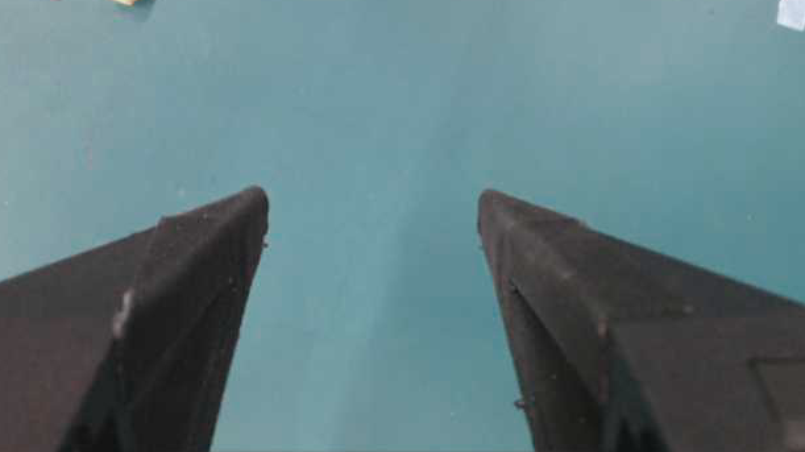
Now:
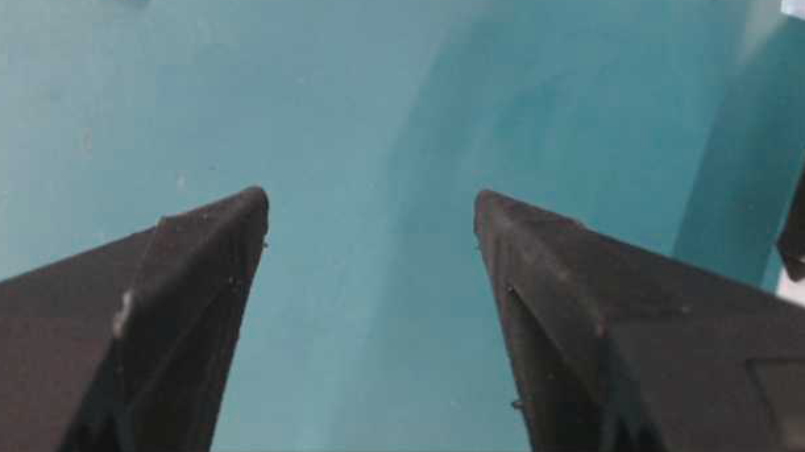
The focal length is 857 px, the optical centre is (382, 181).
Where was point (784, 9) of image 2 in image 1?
[781, 20]
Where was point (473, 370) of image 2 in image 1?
[474, 381]
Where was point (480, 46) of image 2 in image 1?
[479, 57]
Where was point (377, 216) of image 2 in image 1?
[377, 227]
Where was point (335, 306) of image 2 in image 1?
[335, 317]
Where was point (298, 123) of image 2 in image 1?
[298, 133]
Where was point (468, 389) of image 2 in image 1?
[469, 400]
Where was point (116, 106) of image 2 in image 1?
[117, 117]
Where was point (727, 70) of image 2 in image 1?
[726, 81]
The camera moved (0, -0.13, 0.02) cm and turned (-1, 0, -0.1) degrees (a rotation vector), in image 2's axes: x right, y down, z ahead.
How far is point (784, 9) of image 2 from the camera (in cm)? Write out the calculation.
Match in image 1: (781, 20)
Lens distortion: small
With the camera's turn undone = (781, 20) rotated by (1, 0, 0.1) degrees = (783, 5)
Parallax in y = 5 − 9 = -4 px, too small to triangulate
Depth ≈ 23.7 cm
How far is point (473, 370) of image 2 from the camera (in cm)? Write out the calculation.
Match in image 1: (474, 381)
Lens distortion: small
With the camera's turn undone = (474, 381) rotated by (1, 0, 0.1) degrees = (473, 365)
Parallax in y = 365 − 370 = -5 px, too small to triangulate
Depth ≈ 21.8 cm
